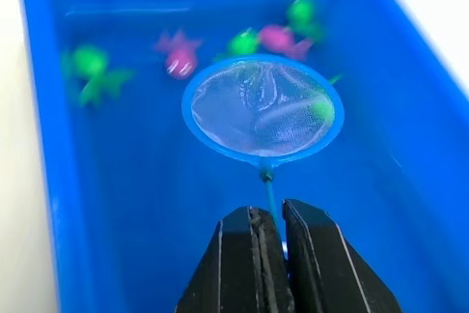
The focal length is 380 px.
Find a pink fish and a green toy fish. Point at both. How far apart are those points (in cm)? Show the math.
Pink fish: pixel (181, 62), depth: about 23.5 cm
Green toy fish: pixel (87, 65), depth: about 21.6 cm
Gap in the image plane: about 5.2 cm
Depth gap = 23.5 - 21.6 = 1.9 cm
Total distance = sqrt(gap in the image plane^2 + depth gap^2) = sqrt(5.2^2 + 1.9^2) = 5.5 cm
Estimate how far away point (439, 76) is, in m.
0.191
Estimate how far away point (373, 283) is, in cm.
6.5
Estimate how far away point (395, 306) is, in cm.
6.2
